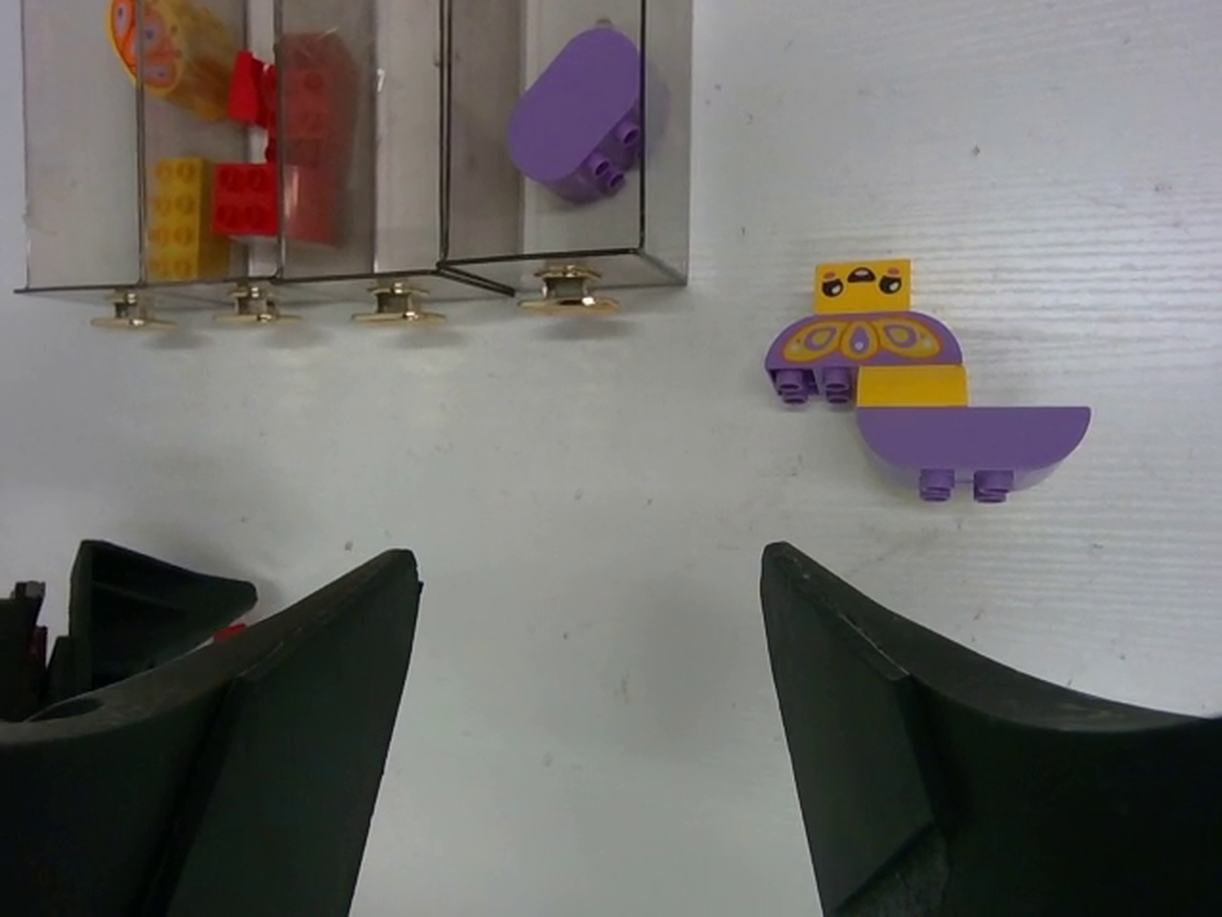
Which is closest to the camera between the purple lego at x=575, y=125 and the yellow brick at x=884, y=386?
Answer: The yellow brick, it seems.
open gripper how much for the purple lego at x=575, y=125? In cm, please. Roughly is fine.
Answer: That'd be about 5cm.
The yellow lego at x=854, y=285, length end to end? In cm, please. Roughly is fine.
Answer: It's about 3cm long.
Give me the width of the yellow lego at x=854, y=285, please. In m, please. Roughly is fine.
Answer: 0.02m wide.
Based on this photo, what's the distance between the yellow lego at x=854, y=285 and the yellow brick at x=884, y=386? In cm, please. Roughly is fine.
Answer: Roughly 4cm in a straight line.
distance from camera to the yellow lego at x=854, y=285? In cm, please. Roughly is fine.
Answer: Approximately 26cm.
